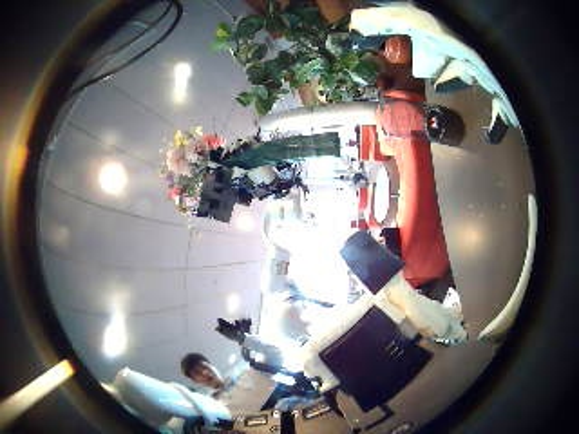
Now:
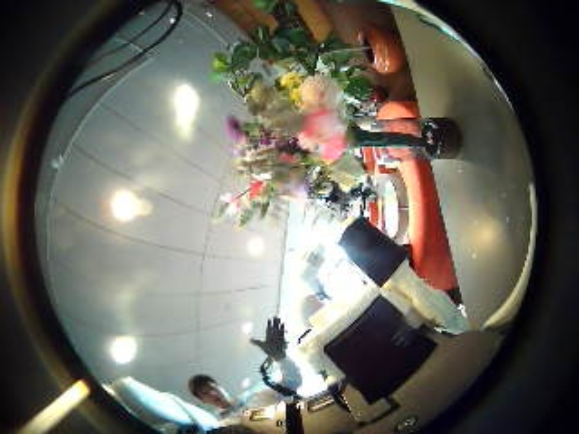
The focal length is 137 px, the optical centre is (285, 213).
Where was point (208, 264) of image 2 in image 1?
[197, 238]
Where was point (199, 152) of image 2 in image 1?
[192, 122]
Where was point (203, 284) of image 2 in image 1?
[191, 259]
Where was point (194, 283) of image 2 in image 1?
[182, 257]
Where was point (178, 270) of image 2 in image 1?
[166, 244]
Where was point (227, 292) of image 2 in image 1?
[214, 266]
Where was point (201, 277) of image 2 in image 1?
[189, 251]
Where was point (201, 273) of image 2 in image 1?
[189, 247]
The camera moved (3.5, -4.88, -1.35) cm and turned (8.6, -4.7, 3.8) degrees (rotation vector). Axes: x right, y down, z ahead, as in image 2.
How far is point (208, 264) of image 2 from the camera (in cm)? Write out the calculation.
In image 1: (197, 238)
Lens distortion: too large to triangulate
Depth ≈ 172.9 cm
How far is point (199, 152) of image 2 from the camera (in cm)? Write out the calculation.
In image 1: (192, 122)
Lens distortion: too large to triangulate
Depth ≈ 161.5 cm
